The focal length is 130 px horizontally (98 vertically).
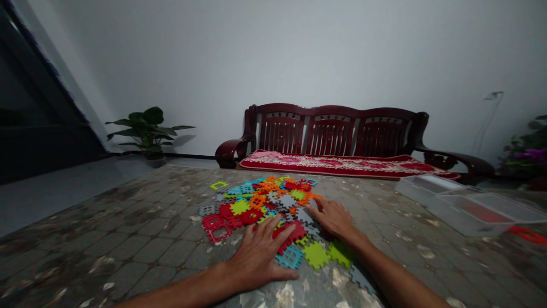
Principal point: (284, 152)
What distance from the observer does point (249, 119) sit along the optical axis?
1333mm

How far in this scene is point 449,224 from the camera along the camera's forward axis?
16.13 inches

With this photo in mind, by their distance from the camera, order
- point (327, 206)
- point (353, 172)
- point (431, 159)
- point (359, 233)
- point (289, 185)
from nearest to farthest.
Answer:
point (359, 233) → point (327, 206) → point (289, 185) → point (353, 172) → point (431, 159)

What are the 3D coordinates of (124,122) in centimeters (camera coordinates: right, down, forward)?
(-169.4, -41.9, 142.6)

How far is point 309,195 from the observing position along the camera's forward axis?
492mm

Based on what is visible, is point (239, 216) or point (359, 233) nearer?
point (359, 233)

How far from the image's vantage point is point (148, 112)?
4.568ft

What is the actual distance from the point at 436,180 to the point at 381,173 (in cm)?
41.6

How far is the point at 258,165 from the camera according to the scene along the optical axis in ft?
3.26

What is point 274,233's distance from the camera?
324 mm

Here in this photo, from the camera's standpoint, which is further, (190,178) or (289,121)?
(289,121)

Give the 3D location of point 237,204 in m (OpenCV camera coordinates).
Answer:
(-0.145, 0.219, 0.420)

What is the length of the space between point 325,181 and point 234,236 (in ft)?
1.44

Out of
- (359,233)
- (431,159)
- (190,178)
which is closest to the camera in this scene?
(359,233)

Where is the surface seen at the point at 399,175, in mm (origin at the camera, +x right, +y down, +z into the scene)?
(822, 216, 959)

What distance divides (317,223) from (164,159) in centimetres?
210.9

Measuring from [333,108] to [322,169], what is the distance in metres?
0.86

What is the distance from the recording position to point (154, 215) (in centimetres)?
40.0

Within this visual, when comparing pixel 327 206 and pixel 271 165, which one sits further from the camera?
pixel 271 165

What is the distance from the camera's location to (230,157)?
36.12 inches

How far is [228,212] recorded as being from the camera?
394 millimetres

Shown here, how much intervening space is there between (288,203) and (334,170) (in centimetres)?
64.7

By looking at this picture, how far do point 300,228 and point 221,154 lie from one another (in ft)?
2.60
